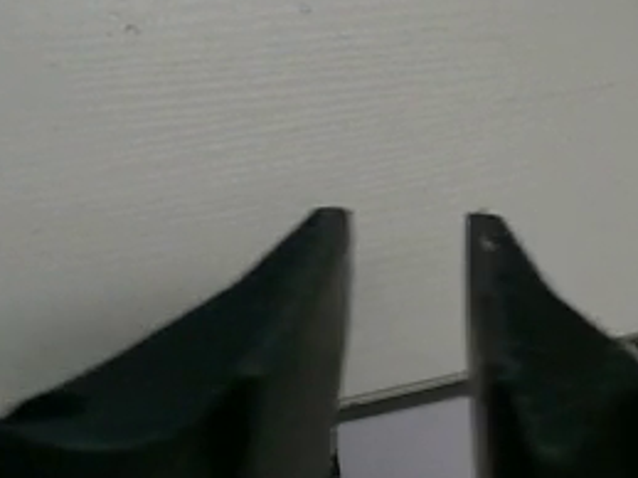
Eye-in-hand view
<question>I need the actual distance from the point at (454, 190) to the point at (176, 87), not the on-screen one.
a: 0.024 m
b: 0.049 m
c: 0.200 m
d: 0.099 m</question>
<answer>d</answer>
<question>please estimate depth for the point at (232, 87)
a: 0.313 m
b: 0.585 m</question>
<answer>a</answer>
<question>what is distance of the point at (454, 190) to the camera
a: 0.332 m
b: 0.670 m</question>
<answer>a</answer>
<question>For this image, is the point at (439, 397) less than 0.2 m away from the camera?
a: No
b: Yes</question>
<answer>a</answer>
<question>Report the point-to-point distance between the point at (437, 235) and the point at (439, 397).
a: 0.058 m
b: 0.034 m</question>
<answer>a</answer>
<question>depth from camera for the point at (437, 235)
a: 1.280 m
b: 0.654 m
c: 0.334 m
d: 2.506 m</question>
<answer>c</answer>
